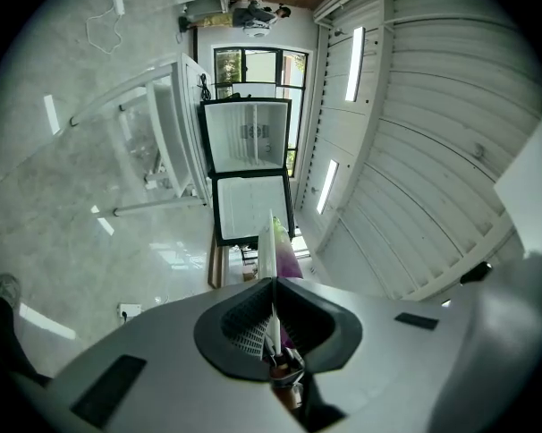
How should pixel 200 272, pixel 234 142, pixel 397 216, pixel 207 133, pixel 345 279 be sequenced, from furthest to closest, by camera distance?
1. pixel 345 279
2. pixel 200 272
3. pixel 397 216
4. pixel 234 142
5. pixel 207 133

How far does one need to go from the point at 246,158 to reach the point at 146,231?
1.22 metres

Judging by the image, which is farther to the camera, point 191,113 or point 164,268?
point 164,268

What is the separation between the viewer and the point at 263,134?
86.6 centimetres

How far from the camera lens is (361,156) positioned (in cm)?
182.7

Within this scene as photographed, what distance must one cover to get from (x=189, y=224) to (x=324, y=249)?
337.5 cm

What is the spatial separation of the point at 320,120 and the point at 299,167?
1.55 metres

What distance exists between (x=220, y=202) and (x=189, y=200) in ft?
0.75

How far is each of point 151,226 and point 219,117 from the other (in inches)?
50.16

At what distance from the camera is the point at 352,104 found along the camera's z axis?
178.7 cm

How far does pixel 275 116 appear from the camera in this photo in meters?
0.74

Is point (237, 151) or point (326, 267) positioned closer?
point (237, 151)

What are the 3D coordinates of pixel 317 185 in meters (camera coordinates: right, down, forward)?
(1.332, -0.872, 3.653)

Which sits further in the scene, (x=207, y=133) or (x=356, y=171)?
(x=356, y=171)

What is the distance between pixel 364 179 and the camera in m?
2.01

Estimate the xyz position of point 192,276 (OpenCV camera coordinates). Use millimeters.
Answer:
(-1274, 996, 1937)

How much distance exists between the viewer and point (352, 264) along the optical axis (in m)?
2.50

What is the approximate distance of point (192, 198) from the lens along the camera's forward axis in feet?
2.53

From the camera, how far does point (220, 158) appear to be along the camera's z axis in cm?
90.4

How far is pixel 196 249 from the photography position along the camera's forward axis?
2247mm

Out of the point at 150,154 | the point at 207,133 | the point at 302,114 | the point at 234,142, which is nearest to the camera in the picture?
the point at 207,133

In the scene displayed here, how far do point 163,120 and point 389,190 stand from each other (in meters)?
2.54

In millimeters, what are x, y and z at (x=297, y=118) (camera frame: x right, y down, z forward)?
(734, -2720, 3204)
